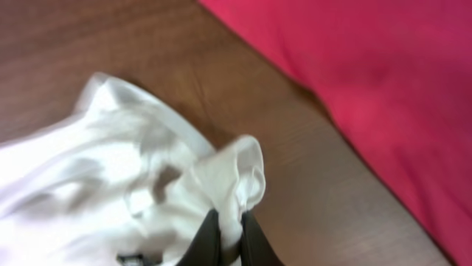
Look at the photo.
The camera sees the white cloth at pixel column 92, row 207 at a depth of 6.4 inches.
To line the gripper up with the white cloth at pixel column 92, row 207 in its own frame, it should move 3.8 inches left and 1.7 inches down.
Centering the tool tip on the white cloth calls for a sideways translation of 3.8 inches left.
